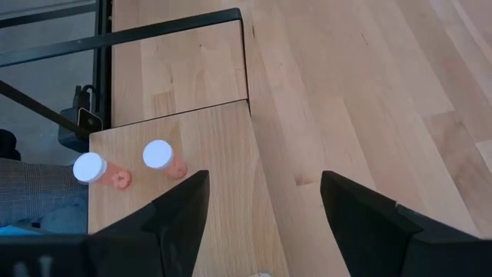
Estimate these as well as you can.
<question>how far in front of the tool tip is the bottle located at (161, 160), along the approach
Report lengths in millimeters.</question>
<answer>104 mm.</answer>
<question>Determine how far the end effector tips are from the white cap located at (91, 165). Report lengths in millimeters.</question>
<answer>188 mm.</answer>
<question>Is the closest approach of the TCP's axis to the bottle located at (161, 160) within 51 mm? Write 1 for yes and 0 for no.</question>
<answer>0</answer>
